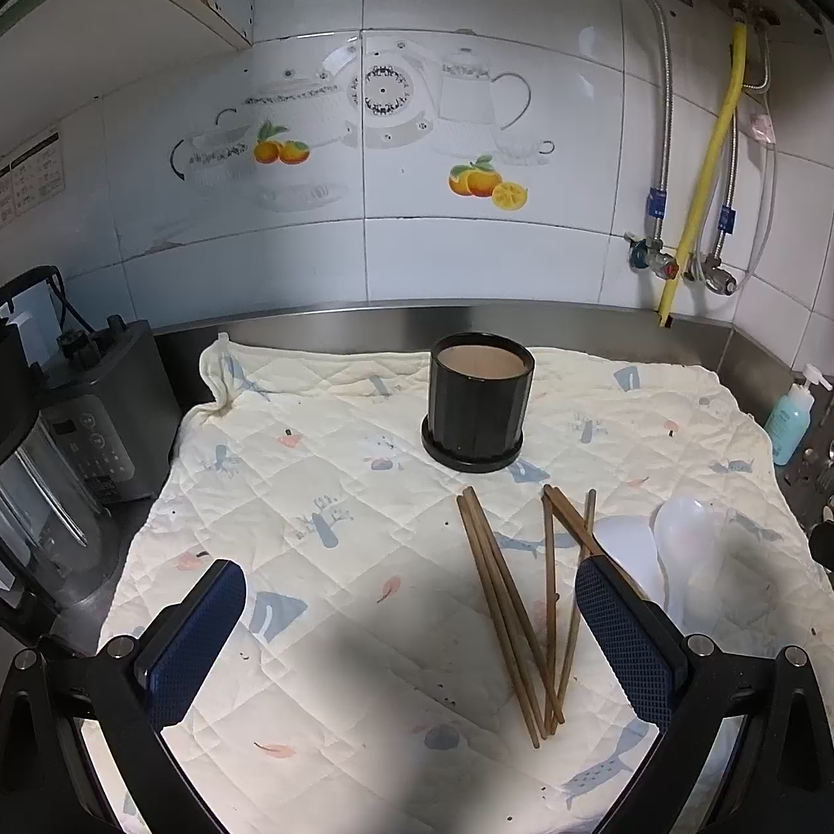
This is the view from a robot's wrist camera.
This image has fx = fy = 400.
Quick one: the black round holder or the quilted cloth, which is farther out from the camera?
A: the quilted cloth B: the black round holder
B: the black round holder
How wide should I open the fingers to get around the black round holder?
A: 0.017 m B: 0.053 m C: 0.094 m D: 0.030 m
C: 0.094 m
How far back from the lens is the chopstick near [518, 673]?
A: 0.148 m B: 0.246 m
B: 0.246 m
